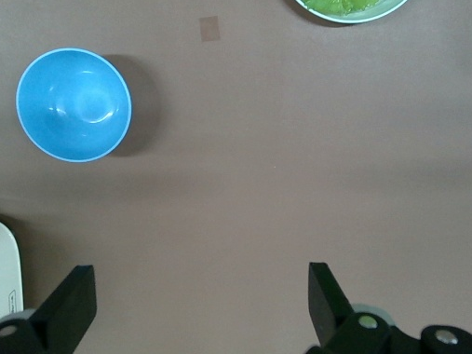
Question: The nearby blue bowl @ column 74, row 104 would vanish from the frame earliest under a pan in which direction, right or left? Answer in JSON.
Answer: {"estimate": "right"}

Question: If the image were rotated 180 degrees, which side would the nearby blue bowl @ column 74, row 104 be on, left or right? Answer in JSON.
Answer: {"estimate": "right"}

